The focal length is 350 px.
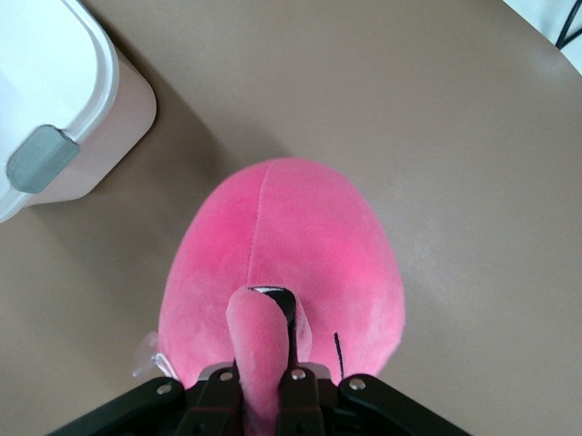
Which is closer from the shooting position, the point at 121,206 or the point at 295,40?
the point at 295,40

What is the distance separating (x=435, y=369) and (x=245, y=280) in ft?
1.183

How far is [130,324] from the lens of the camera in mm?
468

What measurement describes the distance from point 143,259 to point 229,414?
41.1cm

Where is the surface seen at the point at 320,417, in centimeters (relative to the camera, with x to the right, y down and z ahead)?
(0.7, 5.1, 9.0)

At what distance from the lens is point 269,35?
42.7 cm

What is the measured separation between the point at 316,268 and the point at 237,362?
6.8 cm

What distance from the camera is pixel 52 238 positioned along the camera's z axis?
0.472 metres

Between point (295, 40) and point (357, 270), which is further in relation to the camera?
point (295, 40)

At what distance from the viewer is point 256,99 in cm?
43.3

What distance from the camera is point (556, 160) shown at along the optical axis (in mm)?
402

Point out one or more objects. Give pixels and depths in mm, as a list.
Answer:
- pink tub (118, 127): 368 mm

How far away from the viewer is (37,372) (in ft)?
1.595

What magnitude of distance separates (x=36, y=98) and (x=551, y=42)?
0.530 meters

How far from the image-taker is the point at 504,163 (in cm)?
40.8

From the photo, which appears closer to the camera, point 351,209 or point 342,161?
point 351,209

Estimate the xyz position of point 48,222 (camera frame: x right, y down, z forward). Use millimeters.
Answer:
(-331, 4, 471)

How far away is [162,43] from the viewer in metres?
0.441
